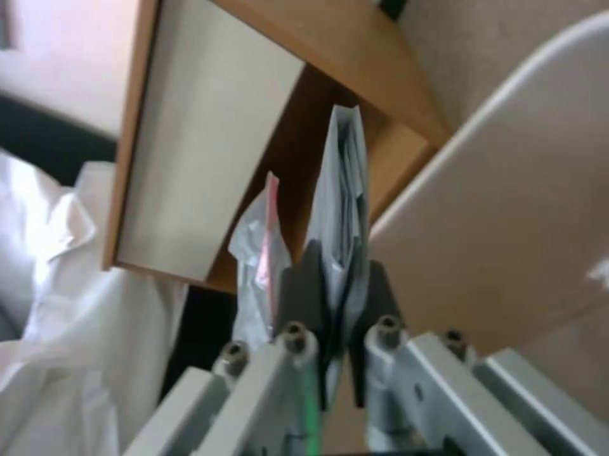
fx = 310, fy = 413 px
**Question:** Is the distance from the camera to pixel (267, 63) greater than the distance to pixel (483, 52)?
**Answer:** No

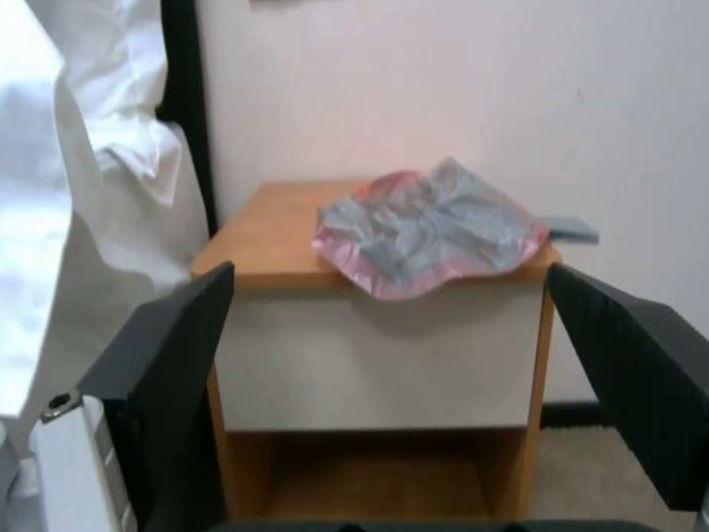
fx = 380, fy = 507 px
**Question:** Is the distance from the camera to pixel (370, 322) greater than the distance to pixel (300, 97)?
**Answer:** No

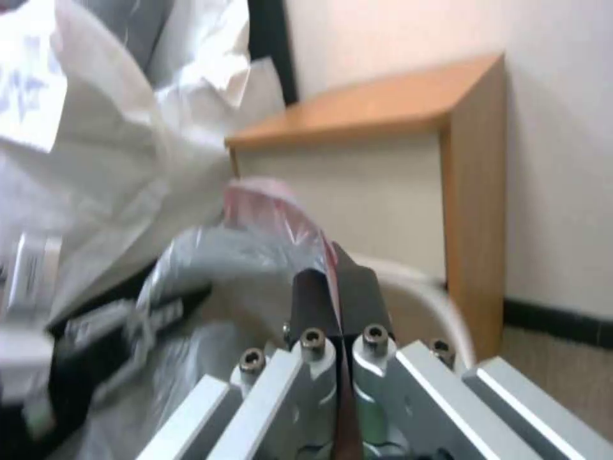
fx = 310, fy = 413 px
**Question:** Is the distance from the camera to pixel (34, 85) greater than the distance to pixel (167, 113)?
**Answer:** No

